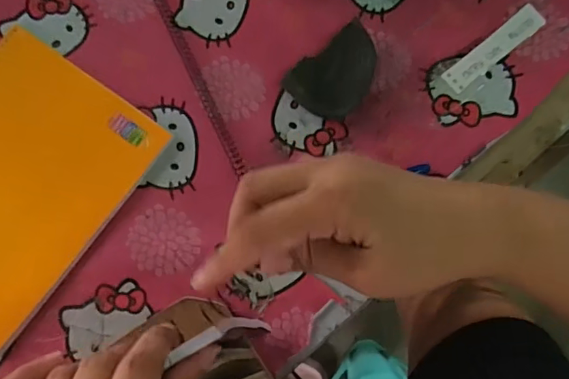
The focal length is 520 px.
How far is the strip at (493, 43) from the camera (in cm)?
49.5
